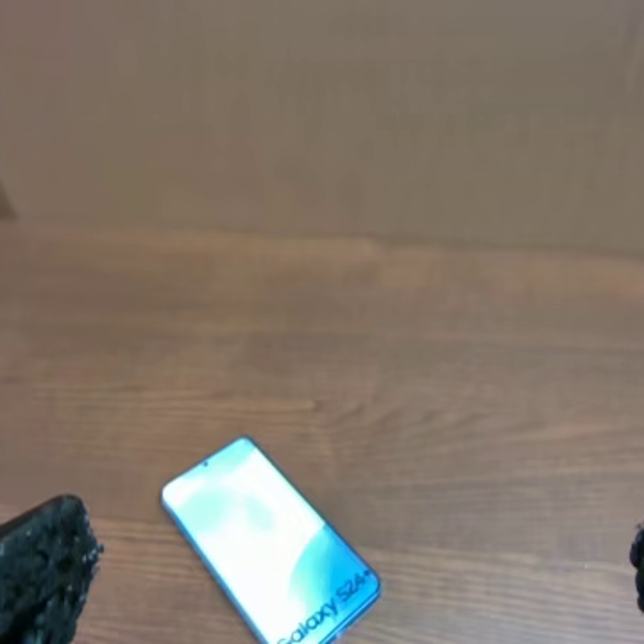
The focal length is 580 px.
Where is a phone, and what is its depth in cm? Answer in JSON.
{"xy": [297, 582], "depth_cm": 35.5}
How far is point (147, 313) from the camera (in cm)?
56.4
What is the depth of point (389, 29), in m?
0.530
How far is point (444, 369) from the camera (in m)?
0.507
